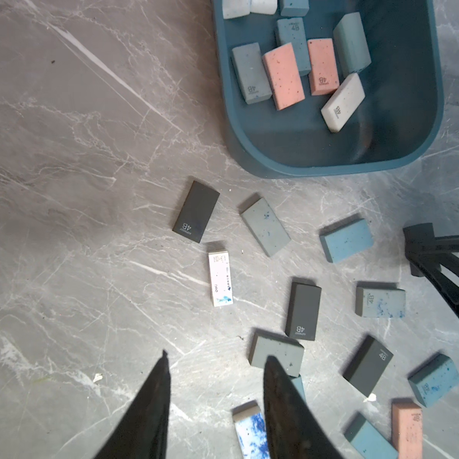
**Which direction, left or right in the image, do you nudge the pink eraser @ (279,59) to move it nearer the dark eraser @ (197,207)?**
left

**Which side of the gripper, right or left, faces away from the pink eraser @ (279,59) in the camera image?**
left

